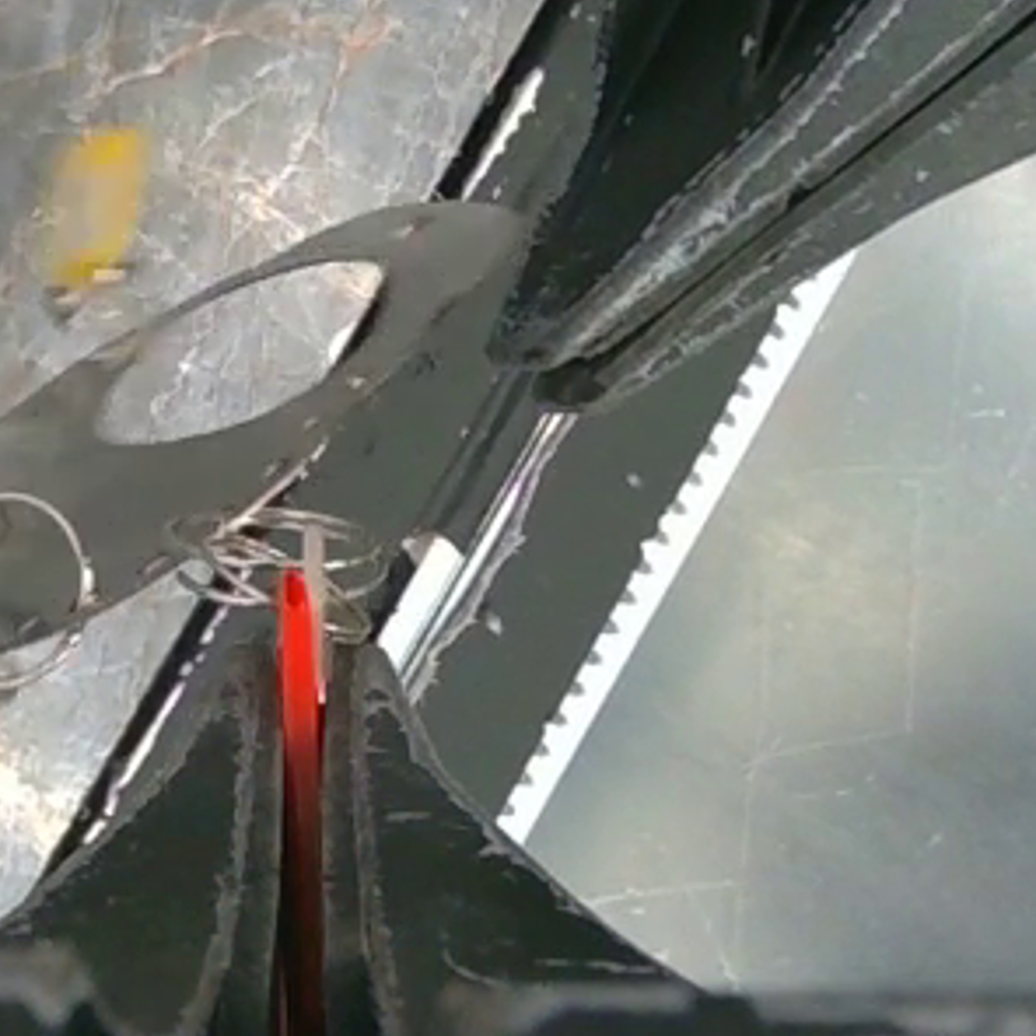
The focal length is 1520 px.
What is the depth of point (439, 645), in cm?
45.6
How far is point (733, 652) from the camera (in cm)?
49.5
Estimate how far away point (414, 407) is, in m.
0.444
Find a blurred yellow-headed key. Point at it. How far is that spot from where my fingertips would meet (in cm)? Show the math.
Where the fingertips would meet: at (309, 667), depth ≈ 14.9 cm
Blurred yellow-headed key: at (92, 204), depth ≈ 40.4 cm
Ahead = object depth − fingertip depth = 40.4 − 14.9 = 25.5 cm
Right of the fingertips ≈ -6.1 cm
Down from the fingertips ≈ -9.1 cm
Straight-line distance = √(ahead² + right² + down²) = √(25.5² + (-6.1)² + (-9.1)²) = 27.8 cm
